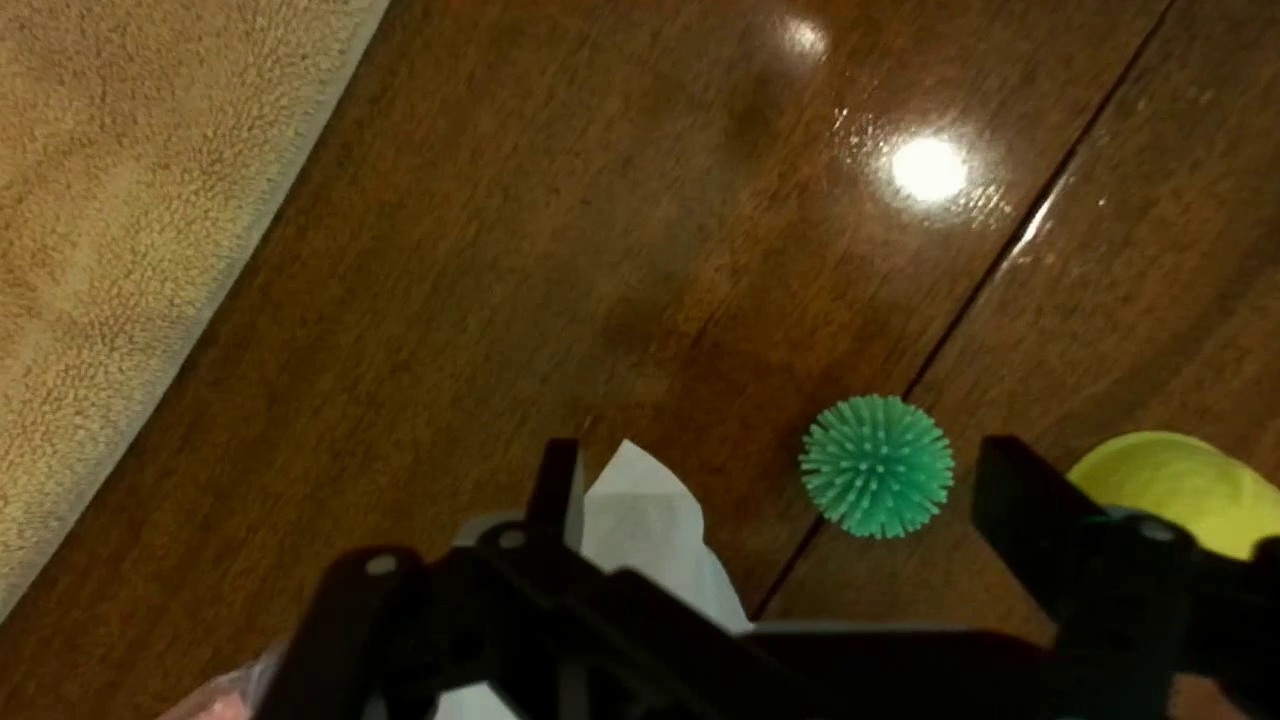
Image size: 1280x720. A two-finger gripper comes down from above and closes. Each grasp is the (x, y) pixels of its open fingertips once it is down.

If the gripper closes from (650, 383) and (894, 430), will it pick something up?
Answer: No

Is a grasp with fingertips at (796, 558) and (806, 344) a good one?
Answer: No

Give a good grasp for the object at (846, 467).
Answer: [[795, 536], [927, 372]]

